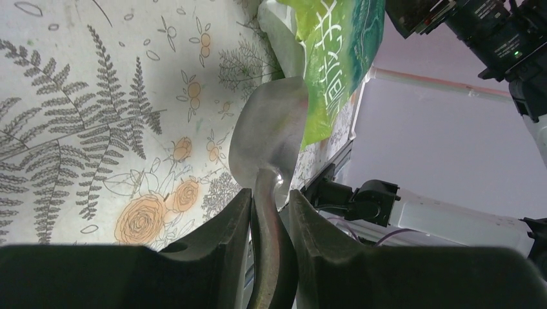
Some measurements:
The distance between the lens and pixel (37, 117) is 11.9 centimetres.
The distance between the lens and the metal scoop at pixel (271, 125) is 15.6 centimetres.
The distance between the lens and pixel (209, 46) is 20.2 centimetres.
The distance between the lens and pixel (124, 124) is 15.7 centimetres.
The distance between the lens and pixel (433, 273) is 3.1 centimetres.
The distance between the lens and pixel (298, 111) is 16.1 centimetres.
